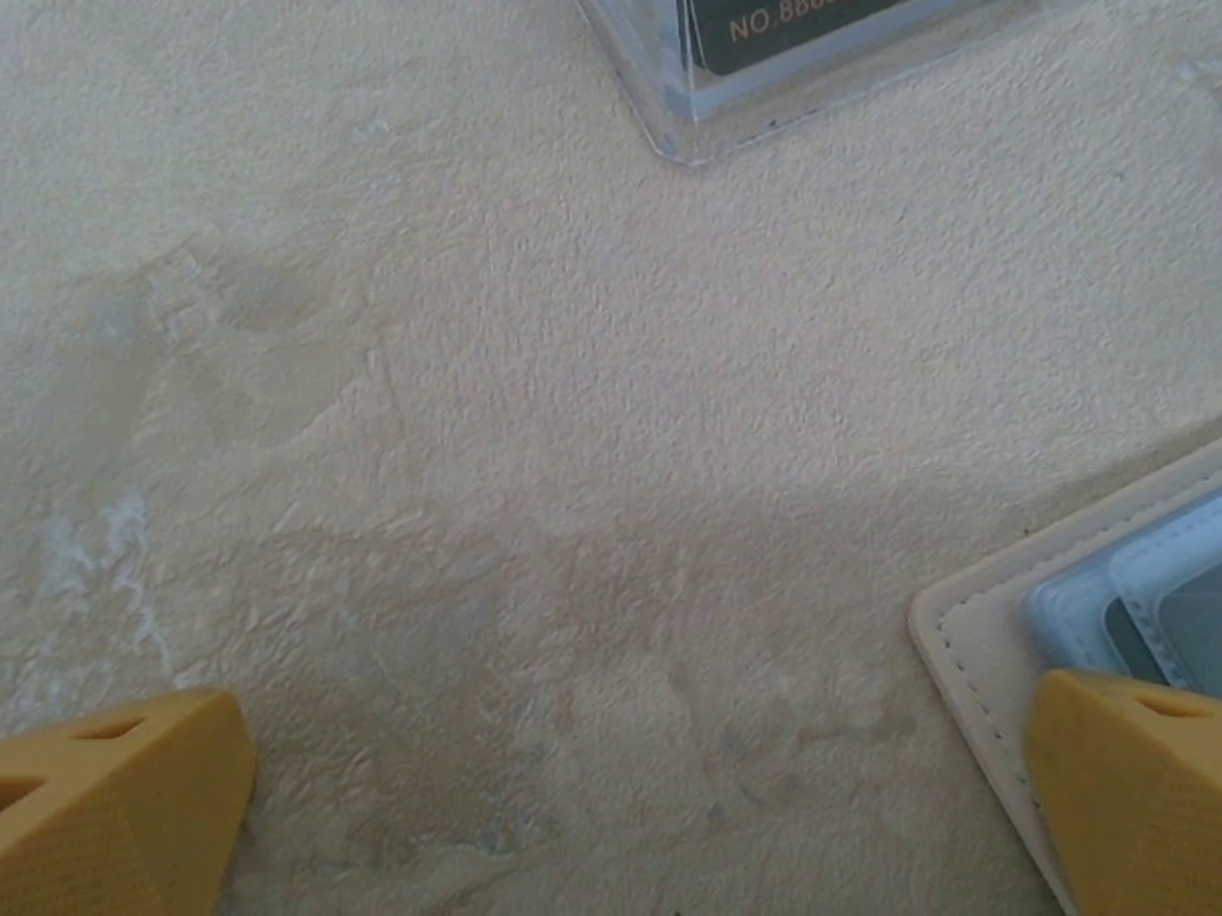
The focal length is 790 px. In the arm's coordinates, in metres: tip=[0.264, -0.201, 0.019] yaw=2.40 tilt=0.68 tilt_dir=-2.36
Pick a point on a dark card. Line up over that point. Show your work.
Dark card: pixel (832, 11)
Spot straight below the gripper: (627, 708)
Error right in the picture ≈ 0.027 m
Error up in the picture ≈ 0.090 m
Picture right, in the arm's axes = (cos(yaw), sin(yaw)) = (cos(2.40), sin(2.40)) = (-0.737, 0.675)
Picture up, in the arm's axes = (-sin(yaw), cos(yaw)) = (-0.675, -0.737)
Move = error right × picture right + error up × picture up = 0.027 × (-0.737, 0.675) + 0.090 × (-0.675, -0.737) = (-0.081, -0.048) m
New position = tip + move = (0.264, -0.201) + (-0.081, -0.048) = (0.183, -0.249) m
Length of the move = √((-0.081)² + (-0.048)²) = 0.094 m
Lined up to begin with (within 0.02 m)? 0.094 ≥ 0.02, so no
